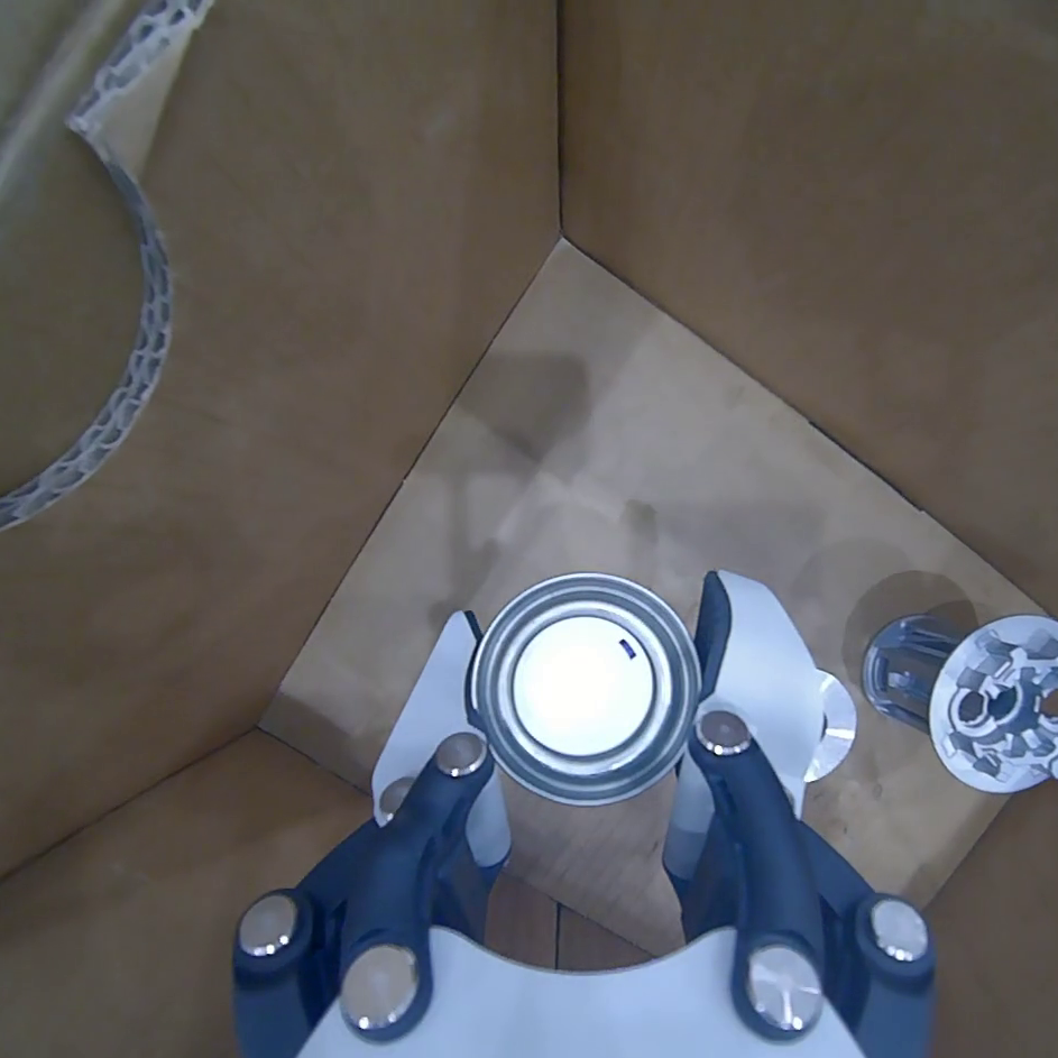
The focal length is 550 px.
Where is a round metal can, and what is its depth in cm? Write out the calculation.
Position in the image: (586, 677)
Edge pixels: (552, 797), (616, 577)
Size in the image = √((616 − 552)² + (797 − 577)²) = 229 px
Real size ≈ 4.2 cm
Distance from the camera = focal length × real size ÷ size in the image = 550 × 4.2 ÷ 229 = 10.1 cm
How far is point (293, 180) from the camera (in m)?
0.080
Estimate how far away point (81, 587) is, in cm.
9.2
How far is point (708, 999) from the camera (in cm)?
6.0
